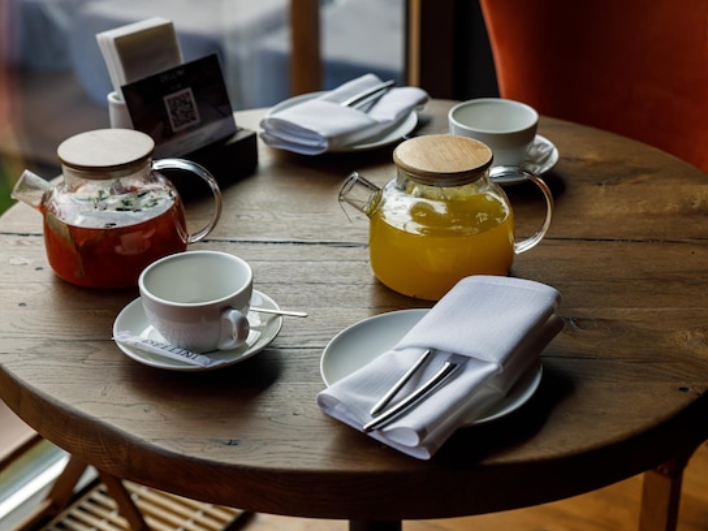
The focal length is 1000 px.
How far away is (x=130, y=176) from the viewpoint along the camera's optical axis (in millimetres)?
1148

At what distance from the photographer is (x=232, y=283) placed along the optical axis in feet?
3.43

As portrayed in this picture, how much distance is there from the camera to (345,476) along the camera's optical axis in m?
0.85

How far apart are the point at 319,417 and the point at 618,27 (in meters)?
1.39

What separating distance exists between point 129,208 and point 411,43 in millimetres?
1772

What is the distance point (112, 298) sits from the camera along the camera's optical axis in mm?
1130

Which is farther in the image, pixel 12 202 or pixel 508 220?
pixel 12 202

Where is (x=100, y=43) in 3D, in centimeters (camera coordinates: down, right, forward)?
(-29, -33, 129)

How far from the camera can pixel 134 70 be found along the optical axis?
1312 mm

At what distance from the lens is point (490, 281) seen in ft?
3.30

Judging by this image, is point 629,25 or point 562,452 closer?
point 562,452

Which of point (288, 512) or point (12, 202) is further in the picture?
point (12, 202)

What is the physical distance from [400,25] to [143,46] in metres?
1.59

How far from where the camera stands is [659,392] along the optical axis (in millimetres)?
948

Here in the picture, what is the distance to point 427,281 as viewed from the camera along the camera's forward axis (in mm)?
1101

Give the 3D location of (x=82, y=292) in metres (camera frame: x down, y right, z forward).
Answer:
(0.03, -0.31, 1.14)

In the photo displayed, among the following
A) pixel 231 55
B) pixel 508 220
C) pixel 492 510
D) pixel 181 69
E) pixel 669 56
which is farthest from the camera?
pixel 231 55

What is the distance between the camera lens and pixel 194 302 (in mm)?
1038

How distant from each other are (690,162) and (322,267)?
112 cm

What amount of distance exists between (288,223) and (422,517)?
21.2 inches

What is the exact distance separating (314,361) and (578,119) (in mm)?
1303

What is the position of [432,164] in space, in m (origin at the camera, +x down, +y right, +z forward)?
(-0.11, 0.09, 1.08)

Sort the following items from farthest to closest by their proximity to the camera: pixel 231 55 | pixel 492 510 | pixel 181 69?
pixel 231 55 → pixel 181 69 → pixel 492 510
